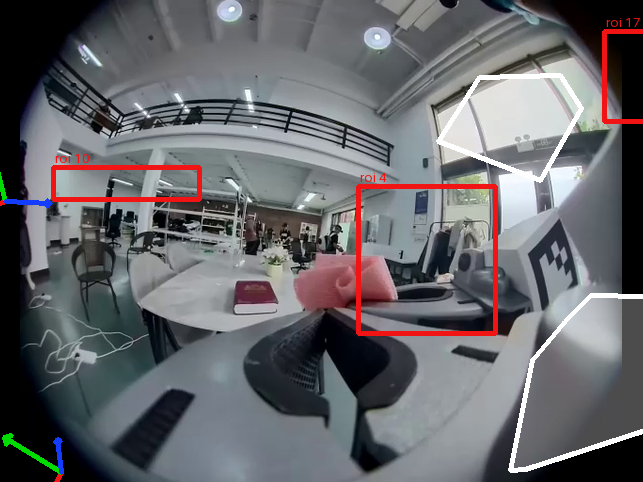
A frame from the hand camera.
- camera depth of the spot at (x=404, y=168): 2.9 m
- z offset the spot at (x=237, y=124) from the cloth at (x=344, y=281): 2.1 m
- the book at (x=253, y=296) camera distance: 0.5 m
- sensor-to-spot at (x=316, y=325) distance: 0.1 m
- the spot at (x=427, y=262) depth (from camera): 1.9 m
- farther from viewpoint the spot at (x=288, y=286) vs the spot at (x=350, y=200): the spot at (x=350, y=200)
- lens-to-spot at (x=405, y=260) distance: 2.6 m
